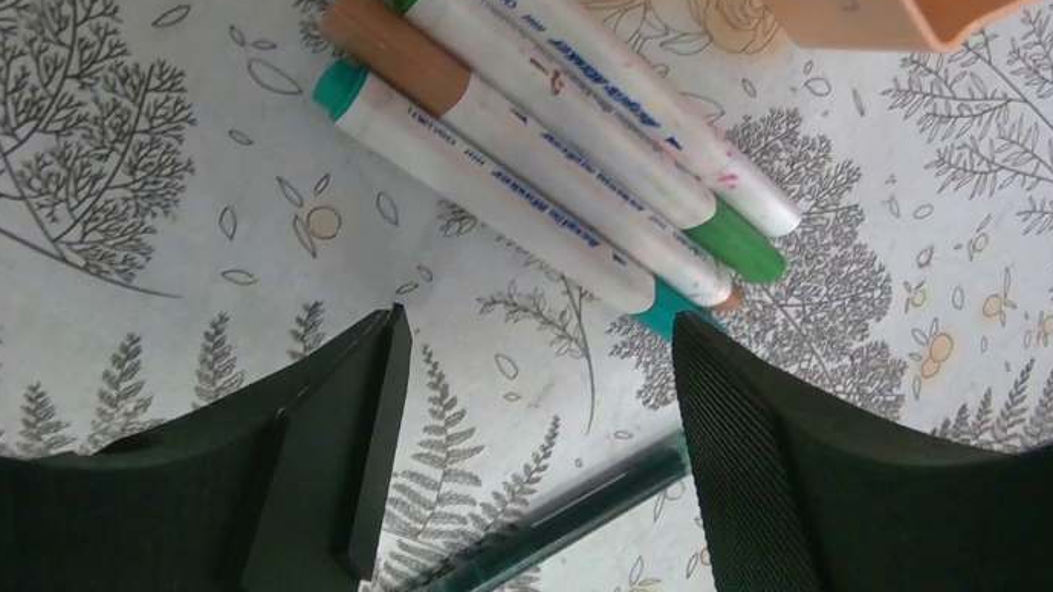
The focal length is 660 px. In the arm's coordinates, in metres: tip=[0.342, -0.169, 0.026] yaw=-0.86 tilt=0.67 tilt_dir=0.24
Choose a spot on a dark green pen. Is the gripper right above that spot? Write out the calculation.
Dark green pen: at (535, 545)
Going straight down, the gripper lands at: (514, 289)
Error right in the image ≈ 0.003 m
Error up in the image ≈ -0.074 m
Image right, in the arm's axes = (cos(yaw), sin(yaw)) = (cos(-0.86), sin(-0.86)) = (0.652, -0.758)
Image up, in the arm's axes = (-sin(yaw), cos(yaw)) = (0.758, 0.652)
Move = error right × image right + error up × image up = 0.003 × (0.652, -0.758) + (-0.074) × (0.758, 0.652) = (-0.054, -0.051) m
Target = tip + move = (0.342, -0.169) + (-0.054, -0.051) = (0.288, -0.220) m
Distance to move = √((-0.054)² + (-0.051)²) = 0.074 m
Lined up (within 0.02 m)? 0.074 ≥ 0.02, so no
